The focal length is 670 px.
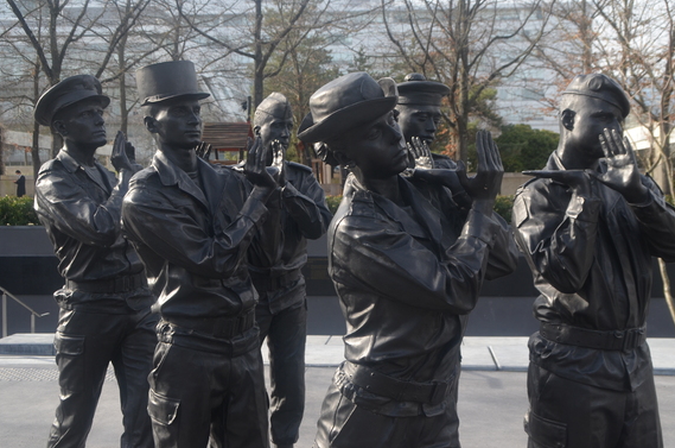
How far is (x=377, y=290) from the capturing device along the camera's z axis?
239 centimetres

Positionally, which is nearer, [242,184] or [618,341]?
[618,341]

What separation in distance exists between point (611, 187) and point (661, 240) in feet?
1.35

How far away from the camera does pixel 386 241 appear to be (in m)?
2.35

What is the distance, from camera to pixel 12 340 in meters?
8.11

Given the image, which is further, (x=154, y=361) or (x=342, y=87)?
(x=154, y=361)

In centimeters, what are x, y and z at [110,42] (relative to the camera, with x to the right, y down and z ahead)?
(-455, -365, 1358)

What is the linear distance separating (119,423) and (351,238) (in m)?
4.15

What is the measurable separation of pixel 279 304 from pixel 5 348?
16.0 feet

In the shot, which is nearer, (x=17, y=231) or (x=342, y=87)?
(x=342, y=87)

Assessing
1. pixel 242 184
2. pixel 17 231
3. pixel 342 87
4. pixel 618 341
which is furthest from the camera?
pixel 17 231

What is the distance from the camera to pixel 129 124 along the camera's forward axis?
28.3m

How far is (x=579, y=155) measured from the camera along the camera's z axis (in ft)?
10.4

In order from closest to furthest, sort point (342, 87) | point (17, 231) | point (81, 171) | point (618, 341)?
1. point (342, 87)
2. point (618, 341)
3. point (81, 171)
4. point (17, 231)

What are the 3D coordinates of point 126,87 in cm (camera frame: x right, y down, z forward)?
(-537, -348, 1723)

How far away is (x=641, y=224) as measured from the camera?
295cm

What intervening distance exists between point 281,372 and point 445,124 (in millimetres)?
14372

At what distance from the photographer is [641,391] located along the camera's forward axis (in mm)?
2870

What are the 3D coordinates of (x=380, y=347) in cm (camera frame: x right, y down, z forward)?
(16, 45, 246)

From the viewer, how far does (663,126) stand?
342 inches

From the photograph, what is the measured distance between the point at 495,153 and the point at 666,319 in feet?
29.6

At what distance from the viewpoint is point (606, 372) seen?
286 cm

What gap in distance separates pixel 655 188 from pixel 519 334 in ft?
23.7
